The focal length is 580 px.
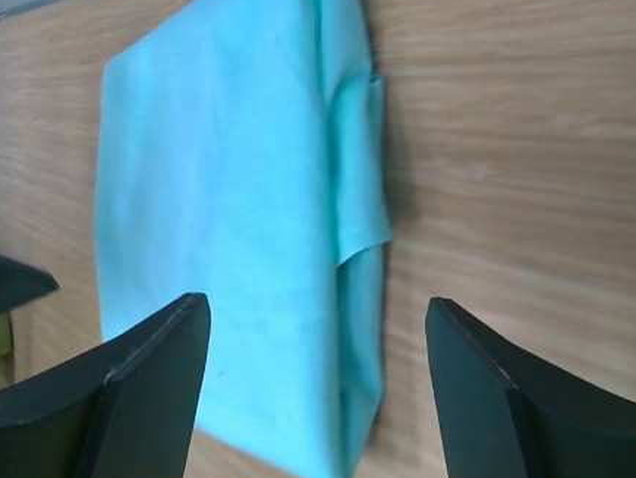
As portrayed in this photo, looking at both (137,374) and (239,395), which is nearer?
(137,374)

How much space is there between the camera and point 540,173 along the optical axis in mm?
186

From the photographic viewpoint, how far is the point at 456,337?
119mm

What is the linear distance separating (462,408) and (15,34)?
647 millimetres

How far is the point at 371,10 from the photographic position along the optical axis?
9.37 inches

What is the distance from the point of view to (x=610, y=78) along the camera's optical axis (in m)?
0.169

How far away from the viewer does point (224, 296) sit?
26.1 cm

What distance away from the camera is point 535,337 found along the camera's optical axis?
0.189 metres

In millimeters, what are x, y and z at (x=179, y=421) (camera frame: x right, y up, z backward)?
(-30, -39, -122)

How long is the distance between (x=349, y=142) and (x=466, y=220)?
0.173 feet

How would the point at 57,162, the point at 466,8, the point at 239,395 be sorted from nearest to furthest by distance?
the point at 466,8 → the point at 239,395 → the point at 57,162

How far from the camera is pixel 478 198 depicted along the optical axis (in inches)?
8.02

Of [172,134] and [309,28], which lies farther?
[172,134]

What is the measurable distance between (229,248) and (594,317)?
0.151 metres

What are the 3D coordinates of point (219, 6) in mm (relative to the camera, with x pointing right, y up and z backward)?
(-48, 112, -277)

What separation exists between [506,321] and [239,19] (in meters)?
0.173

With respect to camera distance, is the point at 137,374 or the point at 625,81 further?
the point at 625,81

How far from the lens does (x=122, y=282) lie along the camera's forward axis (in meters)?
0.360

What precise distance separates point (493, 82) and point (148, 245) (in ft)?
0.723

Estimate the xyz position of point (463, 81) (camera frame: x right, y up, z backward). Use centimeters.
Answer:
(5.3, 5.7, -20.6)

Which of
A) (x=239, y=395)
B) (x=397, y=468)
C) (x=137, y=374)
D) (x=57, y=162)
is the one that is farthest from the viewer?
(x=57, y=162)

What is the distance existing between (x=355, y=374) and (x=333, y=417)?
0.77 inches

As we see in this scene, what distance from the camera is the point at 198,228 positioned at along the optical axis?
0.285 meters
